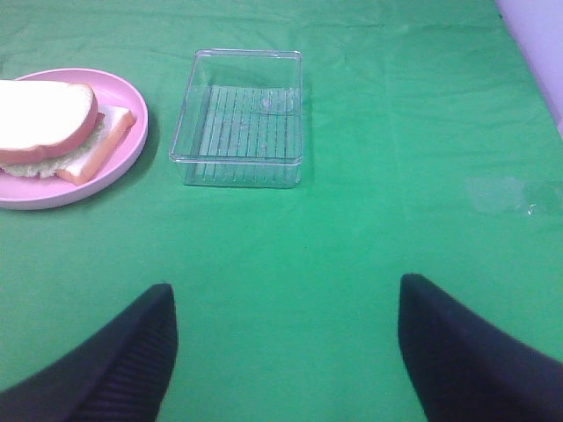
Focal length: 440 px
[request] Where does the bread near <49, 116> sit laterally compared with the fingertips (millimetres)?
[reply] left by 231 millimetres
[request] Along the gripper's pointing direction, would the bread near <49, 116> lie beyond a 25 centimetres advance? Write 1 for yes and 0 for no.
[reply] 1
